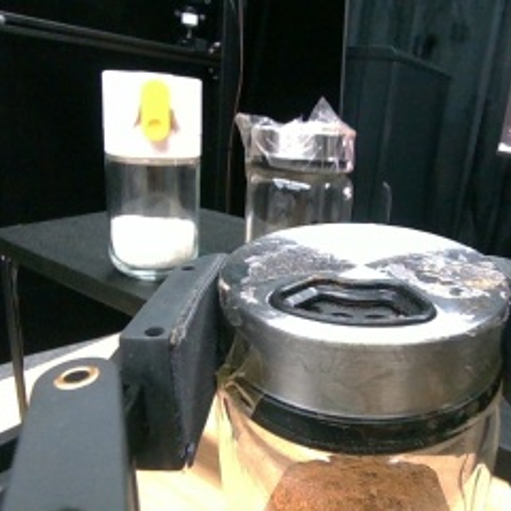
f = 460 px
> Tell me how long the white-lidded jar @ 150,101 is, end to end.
roughly 5.1 in
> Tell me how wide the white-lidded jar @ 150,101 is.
roughly 2.1 in
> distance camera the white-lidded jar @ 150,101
roughly 10.1 in
